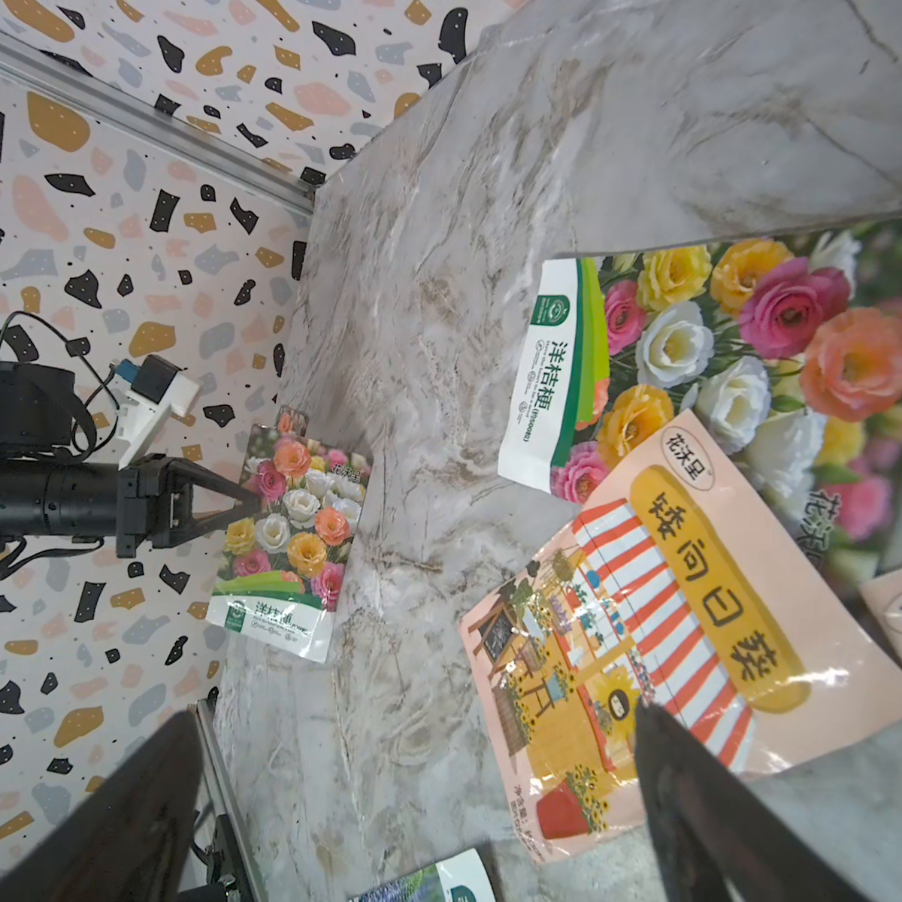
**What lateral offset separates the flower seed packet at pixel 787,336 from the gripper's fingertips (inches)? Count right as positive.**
5.2

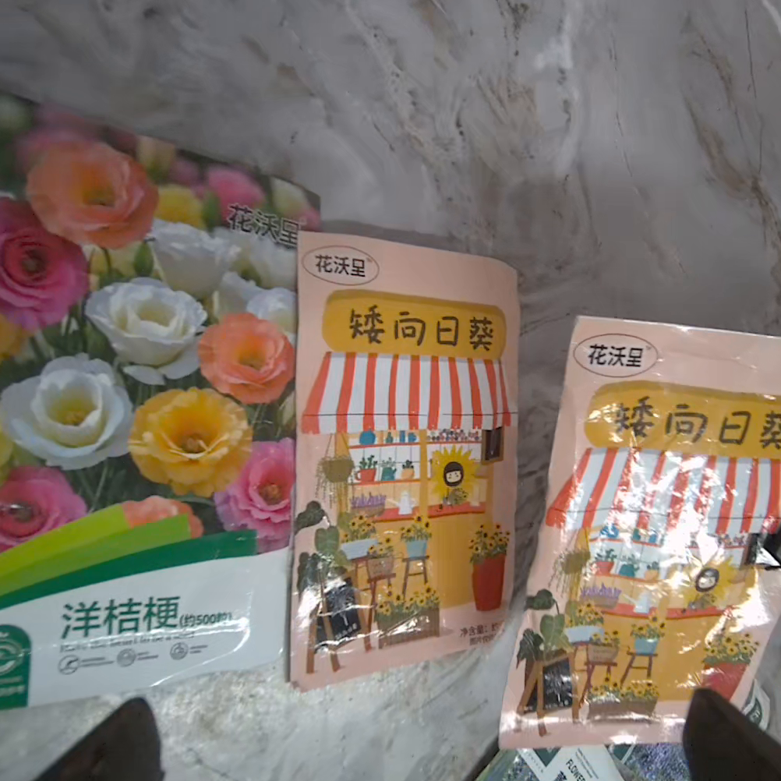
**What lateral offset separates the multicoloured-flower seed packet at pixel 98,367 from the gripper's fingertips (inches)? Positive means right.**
-4.1

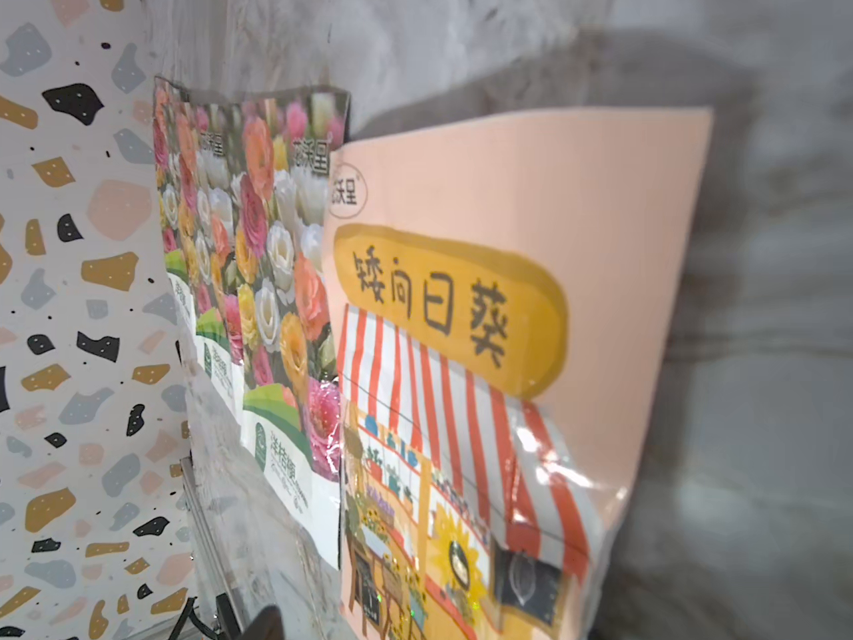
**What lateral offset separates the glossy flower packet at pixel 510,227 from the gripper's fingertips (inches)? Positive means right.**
0.7

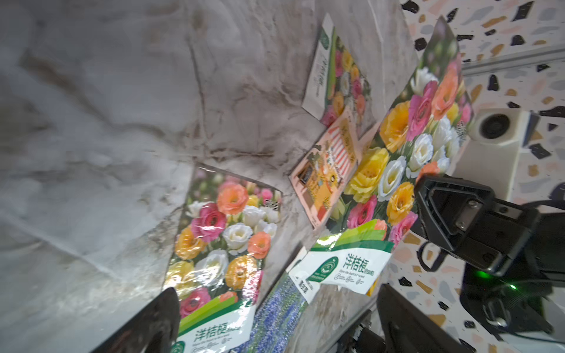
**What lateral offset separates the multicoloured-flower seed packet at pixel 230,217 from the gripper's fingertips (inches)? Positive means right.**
-1.9

